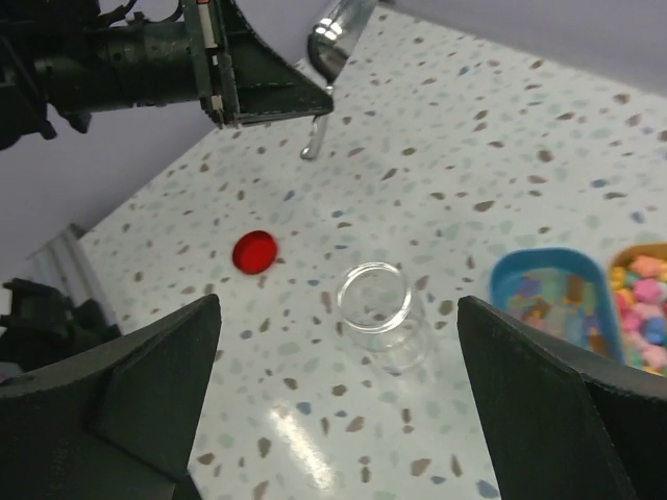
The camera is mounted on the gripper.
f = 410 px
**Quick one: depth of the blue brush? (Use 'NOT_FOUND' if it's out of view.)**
NOT_FOUND

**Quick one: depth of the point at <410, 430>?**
39.5 cm

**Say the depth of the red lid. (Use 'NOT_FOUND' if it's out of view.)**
56.4 cm

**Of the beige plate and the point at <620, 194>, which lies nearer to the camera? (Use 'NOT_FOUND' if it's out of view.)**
NOT_FOUND

